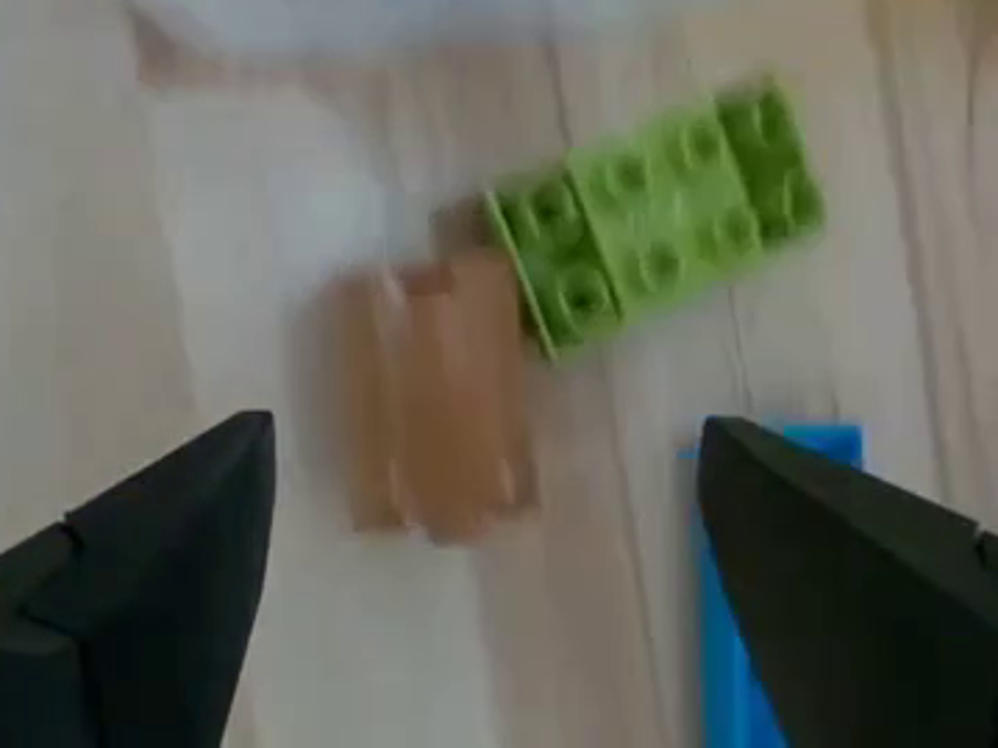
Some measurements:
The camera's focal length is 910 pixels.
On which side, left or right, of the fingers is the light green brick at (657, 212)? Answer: right
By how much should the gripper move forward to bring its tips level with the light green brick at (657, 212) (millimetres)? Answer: 63 millimetres
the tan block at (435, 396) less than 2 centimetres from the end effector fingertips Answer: no
